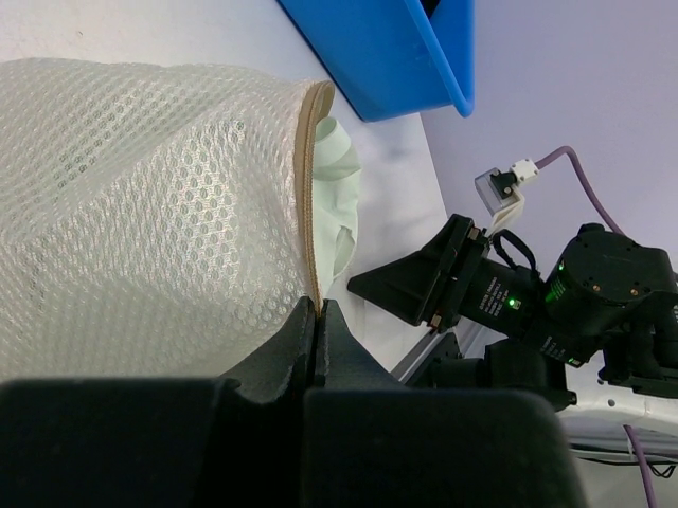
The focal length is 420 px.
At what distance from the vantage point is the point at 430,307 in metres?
0.354

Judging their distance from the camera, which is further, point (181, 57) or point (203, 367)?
point (181, 57)

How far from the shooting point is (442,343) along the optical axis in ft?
1.849

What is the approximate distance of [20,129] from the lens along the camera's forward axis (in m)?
0.171

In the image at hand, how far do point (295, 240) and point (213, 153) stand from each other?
0.046 meters

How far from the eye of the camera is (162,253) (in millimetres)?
156

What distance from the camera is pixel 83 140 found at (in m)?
0.167

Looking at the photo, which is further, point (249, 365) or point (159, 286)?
point (159, 286)

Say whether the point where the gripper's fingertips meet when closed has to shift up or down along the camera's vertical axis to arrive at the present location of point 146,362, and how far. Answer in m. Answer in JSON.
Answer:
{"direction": "down", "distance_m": 0.023}

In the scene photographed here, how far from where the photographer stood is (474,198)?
732 mm

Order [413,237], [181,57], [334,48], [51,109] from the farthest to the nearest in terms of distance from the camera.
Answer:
[413,237], [334,48], [181,57], [51,109]

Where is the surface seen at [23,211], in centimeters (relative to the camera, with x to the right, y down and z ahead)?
(-12.4, -1.8, 16.2)

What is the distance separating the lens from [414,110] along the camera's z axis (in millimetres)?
470

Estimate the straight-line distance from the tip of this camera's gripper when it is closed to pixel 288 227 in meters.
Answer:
0.031

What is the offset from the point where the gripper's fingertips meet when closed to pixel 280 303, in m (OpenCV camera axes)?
(-0.015, -0.001, 0.003)

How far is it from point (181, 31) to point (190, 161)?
0.669 ft

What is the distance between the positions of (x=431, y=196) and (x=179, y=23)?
1.501 ft

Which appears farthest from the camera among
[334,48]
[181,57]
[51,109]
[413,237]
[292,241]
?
[413,237]

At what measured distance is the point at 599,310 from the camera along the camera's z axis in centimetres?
27.3

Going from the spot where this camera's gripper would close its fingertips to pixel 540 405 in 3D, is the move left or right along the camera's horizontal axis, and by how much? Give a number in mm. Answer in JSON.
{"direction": "right", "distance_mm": 22}

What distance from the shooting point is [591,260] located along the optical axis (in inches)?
10.78

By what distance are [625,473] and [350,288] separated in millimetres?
783

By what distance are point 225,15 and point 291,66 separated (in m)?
0.084

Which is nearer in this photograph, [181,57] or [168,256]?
[168,256]

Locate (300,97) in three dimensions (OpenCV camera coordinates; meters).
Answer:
(-0.014, -0.059, 0.154)

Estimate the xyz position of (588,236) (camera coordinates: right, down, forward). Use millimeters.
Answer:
(173, -14, 283)
